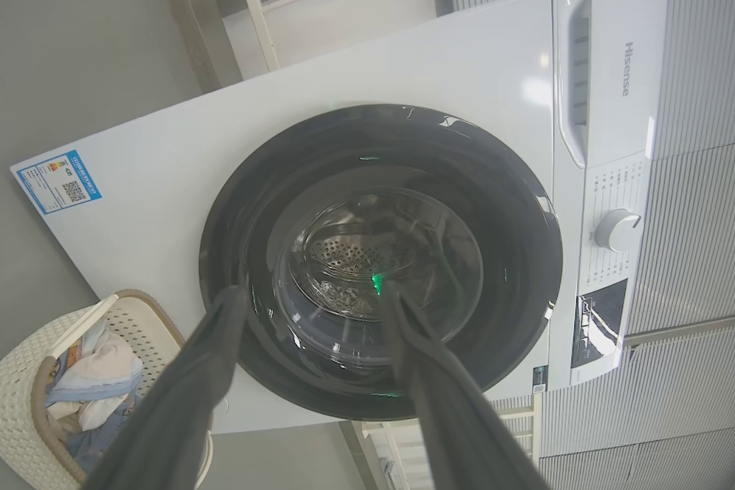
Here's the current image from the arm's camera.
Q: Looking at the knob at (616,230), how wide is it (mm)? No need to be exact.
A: 54 mm
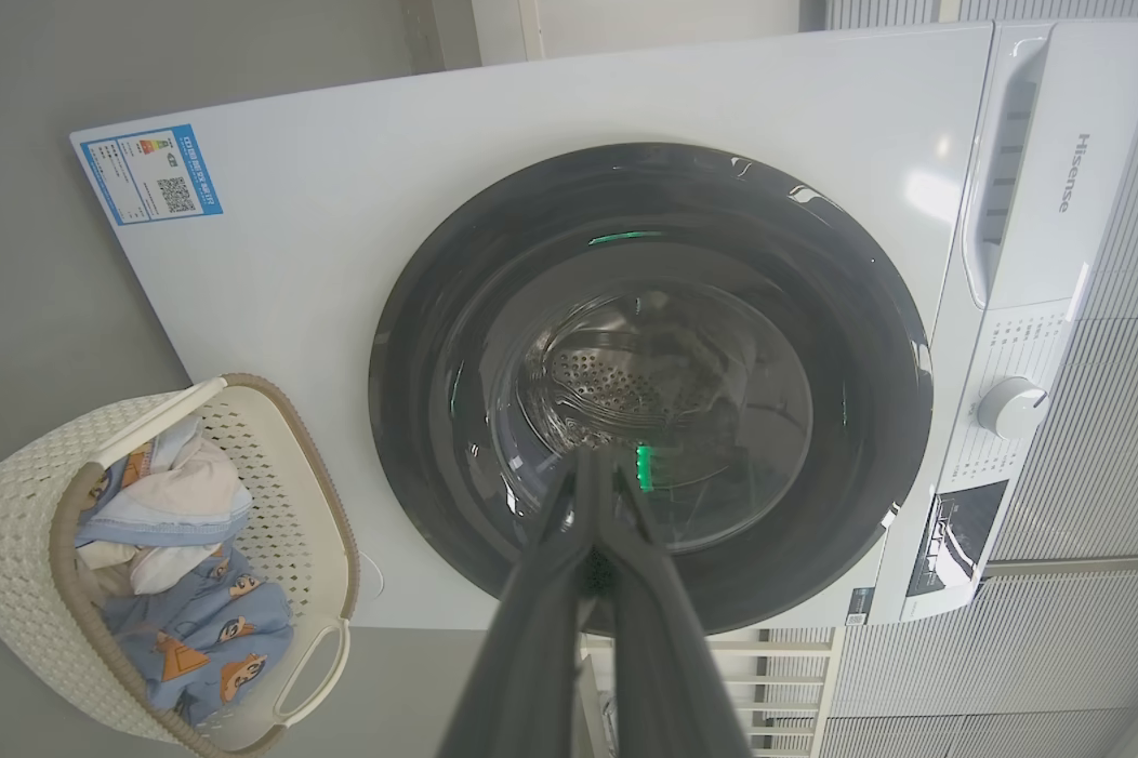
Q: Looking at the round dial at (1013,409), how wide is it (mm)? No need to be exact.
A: 53 mm
